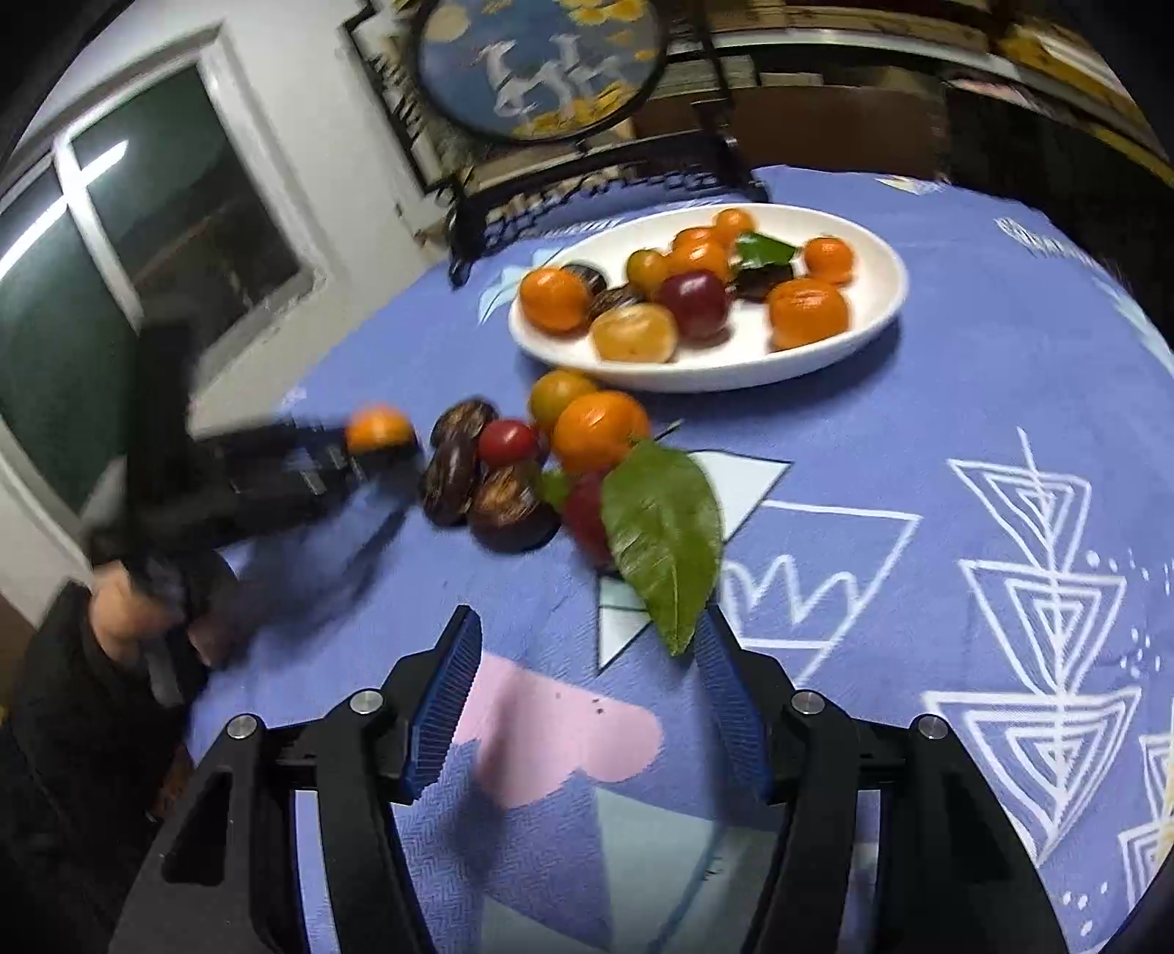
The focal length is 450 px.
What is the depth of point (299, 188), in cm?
90.3
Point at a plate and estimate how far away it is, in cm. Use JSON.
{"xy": [735, 372], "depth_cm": 17.8}
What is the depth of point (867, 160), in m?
0.729
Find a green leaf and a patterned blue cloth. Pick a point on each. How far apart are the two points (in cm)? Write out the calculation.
Green leaf: at (662, 518), depth ≈ 12.9 cm
Patterned blue cloth: at (935, 555), depth ≈ 13.1 cm
Offset in the image plane ≈ 10.8 cm
Depth offset = 13.1 - 12.9 = 0.2 cm
Total distance = sqrt(offset in the image plane^2 + depth offset^2) = sqrt(10.8^2 + 0.2^2) = 10.8 cm
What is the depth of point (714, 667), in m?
0.103
